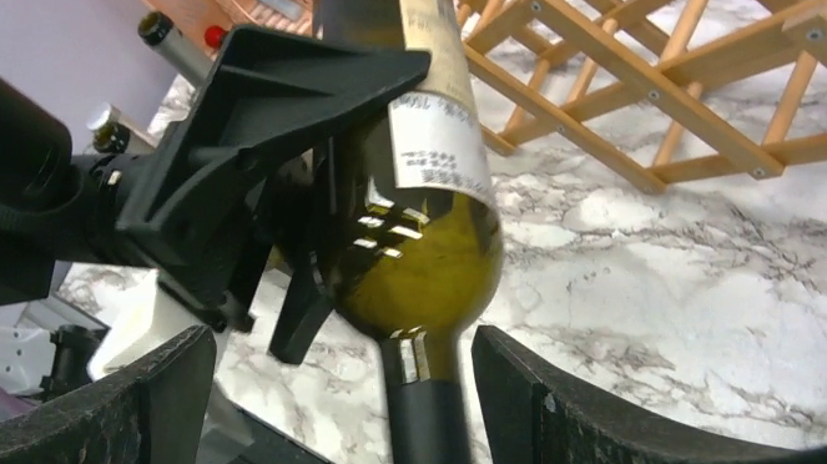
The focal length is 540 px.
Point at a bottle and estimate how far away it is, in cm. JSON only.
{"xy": [407, 251], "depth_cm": 18.6}
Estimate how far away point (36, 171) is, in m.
0.22
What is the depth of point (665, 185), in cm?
48.7
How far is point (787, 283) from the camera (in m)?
0.43
